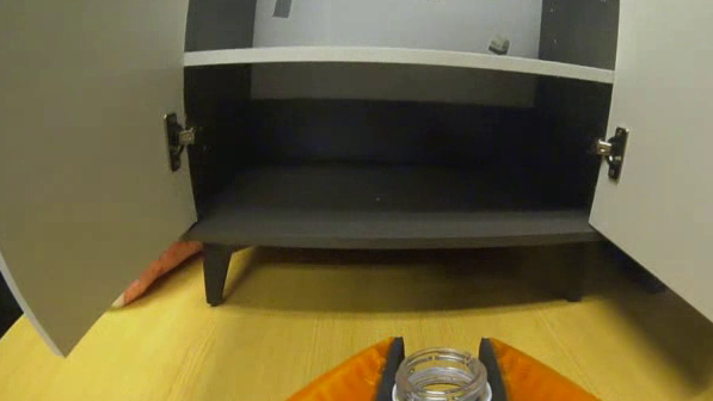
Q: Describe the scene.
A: A cabinet with a dark interior and short legs stands on a light wood-look surface with both doors open. Its lower compartment looks empty. An orange and black gripper holds a clear, round object in the foreground.
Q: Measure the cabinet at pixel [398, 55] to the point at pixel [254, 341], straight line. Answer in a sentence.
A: From the cabinet at pixel [398, 55] to the point at pixel [254, 341] it is 36.5 centimetres.
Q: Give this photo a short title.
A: Open cabinet with gripper in front
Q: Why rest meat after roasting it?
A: Resting helps the meat hold on to its juices when it's sliced.
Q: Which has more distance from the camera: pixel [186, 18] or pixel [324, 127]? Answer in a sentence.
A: Comparing how far pixel [324, 127] and pixel [186, 18] are from the camera, the farther is pixel [324, 127].
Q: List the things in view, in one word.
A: Cabinet
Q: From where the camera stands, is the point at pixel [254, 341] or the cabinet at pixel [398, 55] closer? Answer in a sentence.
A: Looking at the point at pixel [254, 341] and the cabinet at pixel [398, 55], what sits nearer the lens is the cabinet.
